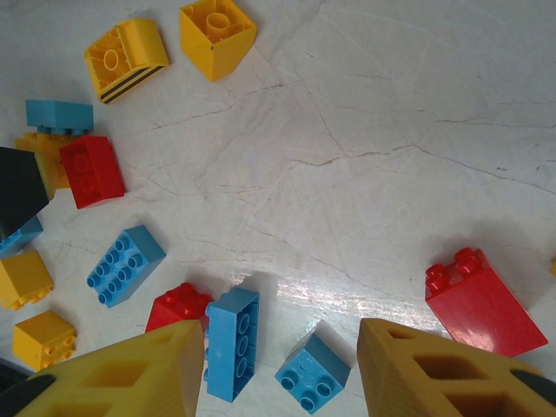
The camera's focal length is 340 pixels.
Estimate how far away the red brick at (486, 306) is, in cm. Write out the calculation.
Real size: about 3.2 cm
Opposite edges: (449, 334), (509, 290)
Size in the image = sqrt((509 - 449)^2 + (334 - 290)^2) = 74 px
Depth = focal length * real size / size in the image = 340 * 3.2 / 74 = 14.7 cm
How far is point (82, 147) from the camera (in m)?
0.250
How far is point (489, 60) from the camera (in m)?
0.159
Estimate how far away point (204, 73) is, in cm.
20.6
